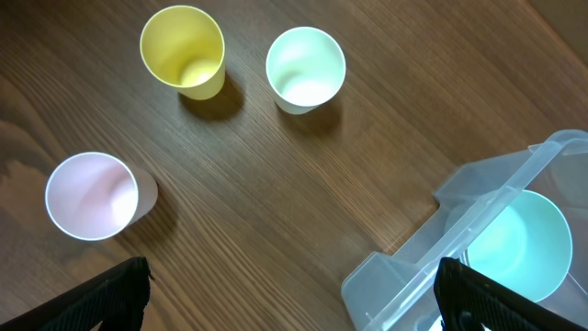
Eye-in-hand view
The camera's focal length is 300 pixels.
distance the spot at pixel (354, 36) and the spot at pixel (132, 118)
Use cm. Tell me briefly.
Best guess: 28.8cm.

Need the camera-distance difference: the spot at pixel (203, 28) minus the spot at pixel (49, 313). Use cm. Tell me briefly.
Estimated 24.2cm.

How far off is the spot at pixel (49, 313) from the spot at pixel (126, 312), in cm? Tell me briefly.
It's about 2.5cm.

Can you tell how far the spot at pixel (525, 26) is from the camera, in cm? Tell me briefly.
Around 40.6cm.

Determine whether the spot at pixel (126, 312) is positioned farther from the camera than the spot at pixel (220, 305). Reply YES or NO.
NO.

